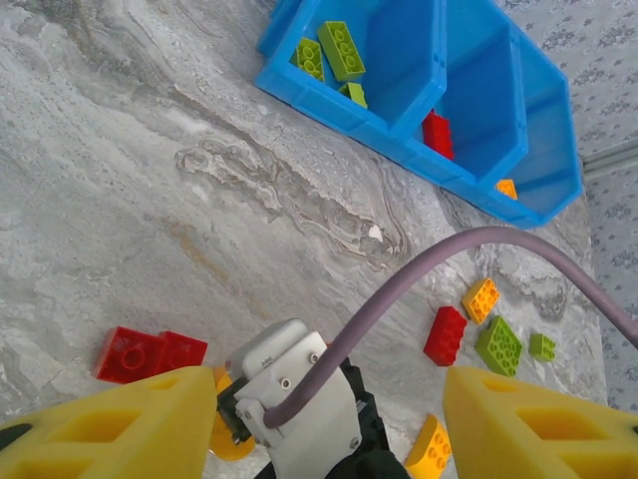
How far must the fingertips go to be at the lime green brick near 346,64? 42.3 cm
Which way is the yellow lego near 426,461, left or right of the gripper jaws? right
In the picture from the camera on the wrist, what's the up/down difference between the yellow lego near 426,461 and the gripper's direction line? 29.6 cm down
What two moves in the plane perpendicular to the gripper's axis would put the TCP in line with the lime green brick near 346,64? 1.9 cm right / 6.1 cm up
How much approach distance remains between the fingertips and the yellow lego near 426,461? 18.8 cm
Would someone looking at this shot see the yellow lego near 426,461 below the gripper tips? yes
